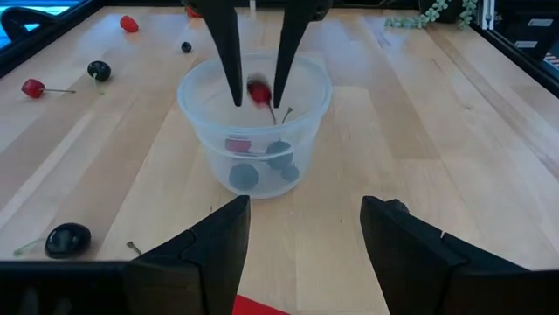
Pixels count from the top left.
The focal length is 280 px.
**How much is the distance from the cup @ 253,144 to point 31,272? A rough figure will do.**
Approx. 5 inches.

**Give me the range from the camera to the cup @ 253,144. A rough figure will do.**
Approx. 7 inches.

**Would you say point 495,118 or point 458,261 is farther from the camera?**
Point 495,118.

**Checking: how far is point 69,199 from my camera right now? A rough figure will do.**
Approx. 9 inches.

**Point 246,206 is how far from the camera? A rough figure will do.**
Approx. 4 inches.

